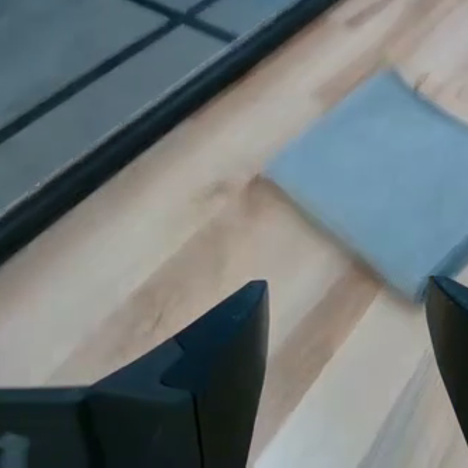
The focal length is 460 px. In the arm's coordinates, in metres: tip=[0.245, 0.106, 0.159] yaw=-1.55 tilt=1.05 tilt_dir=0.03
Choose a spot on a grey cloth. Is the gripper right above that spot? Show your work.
Grey cloth: pixel (406, 183)
Spot straight below the gripper: (327, 466)
Error right in the picture ≈ 0.063 m
Error up in the picture ≈ 0.179 m
Picture right, in the arm's axes = (cos(yaw), sin(yaw)) = (cos(-1.55), sin(-1.55)) = (0.021, -1.000)
Picture up, in the arm's axes = (-sin(yaw), cos(yaw)) = (1.000, 0.021)
Move = error right × picture right + error up × picture up = 0.063 × (0.021, -1.000) + 0.179 × (1.000, 0.021) = (0.180, -0.059) m
Target = tip + move = (0.245, 0.106) + (0.180, -0.059) = (0.425, 0.047) m
Distance to move = √(0.180² + (-0.059)²) = 0.189 m
Lined up (within 0.02 m)? 0.189 ≥ 0.02, so no
